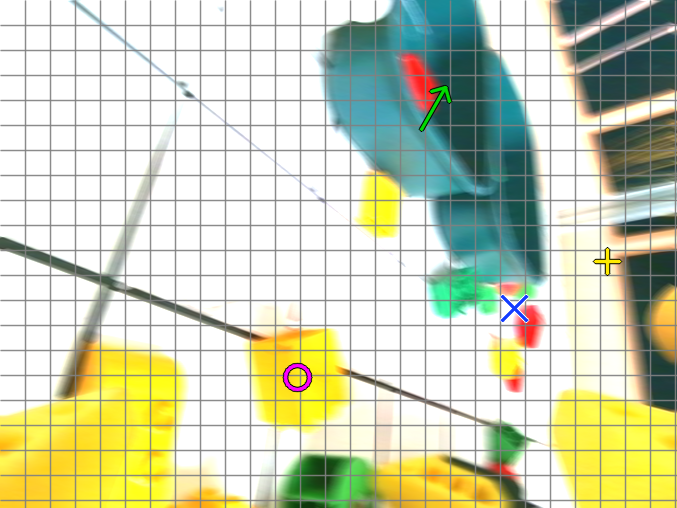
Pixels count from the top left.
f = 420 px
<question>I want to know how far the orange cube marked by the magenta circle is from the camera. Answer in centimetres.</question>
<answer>18.5</answer>
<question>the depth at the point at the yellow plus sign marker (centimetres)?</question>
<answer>83.6</answer>
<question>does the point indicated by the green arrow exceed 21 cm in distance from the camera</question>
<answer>Yes</answer>
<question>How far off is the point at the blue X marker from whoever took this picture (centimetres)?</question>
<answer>56.3</answer>
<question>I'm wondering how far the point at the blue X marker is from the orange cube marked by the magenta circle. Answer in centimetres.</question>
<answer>45.8</answer>
